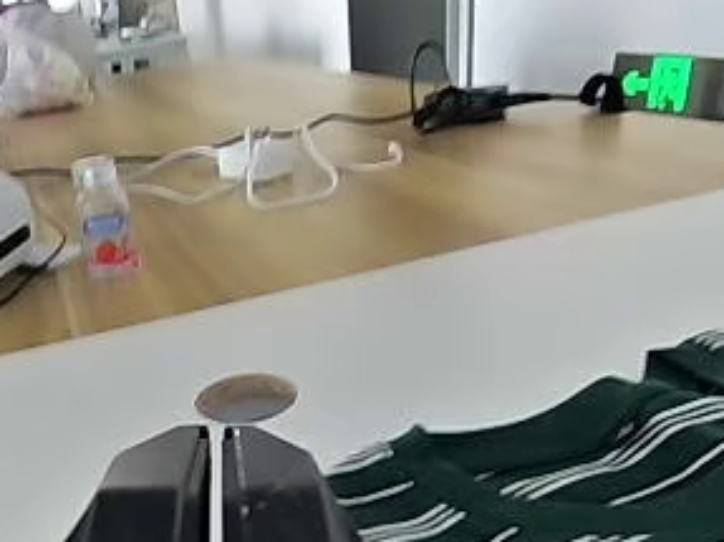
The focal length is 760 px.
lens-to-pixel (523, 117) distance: 0.888 metres
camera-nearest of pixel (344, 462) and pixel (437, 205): pixel (344, 462)
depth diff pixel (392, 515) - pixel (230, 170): -0.501 metres
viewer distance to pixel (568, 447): 0.291 metres
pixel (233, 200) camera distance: 0.677 metres
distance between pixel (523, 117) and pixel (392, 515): 0.692 metres
